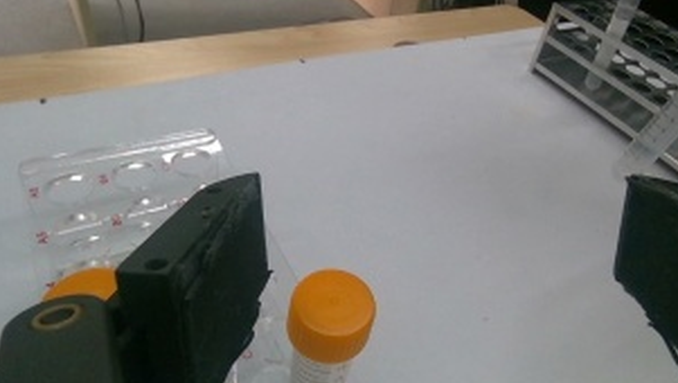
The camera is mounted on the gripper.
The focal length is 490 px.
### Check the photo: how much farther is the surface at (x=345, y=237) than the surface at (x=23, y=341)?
236 mm

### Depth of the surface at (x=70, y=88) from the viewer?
408 mm

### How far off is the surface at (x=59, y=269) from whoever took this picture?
179 mm

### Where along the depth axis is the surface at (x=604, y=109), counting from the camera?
428 mm

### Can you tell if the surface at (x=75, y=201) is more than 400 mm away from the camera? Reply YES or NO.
NO

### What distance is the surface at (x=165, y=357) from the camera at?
69 mm

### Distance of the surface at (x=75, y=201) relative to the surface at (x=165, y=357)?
155 mm

